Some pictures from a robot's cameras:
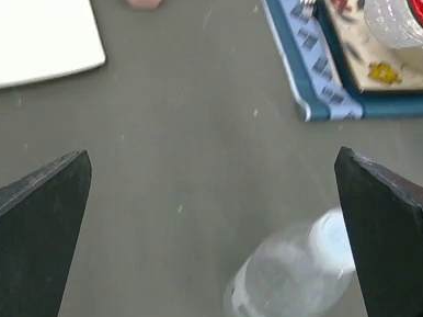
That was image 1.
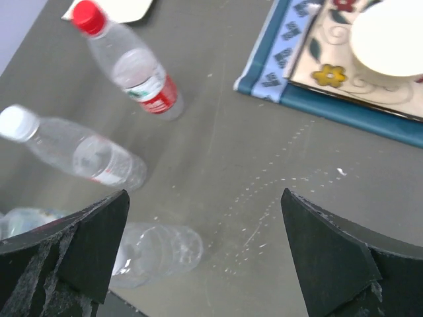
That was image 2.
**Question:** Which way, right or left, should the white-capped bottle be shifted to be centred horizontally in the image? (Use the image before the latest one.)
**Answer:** Left.

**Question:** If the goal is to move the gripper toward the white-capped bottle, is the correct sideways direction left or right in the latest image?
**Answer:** Left.

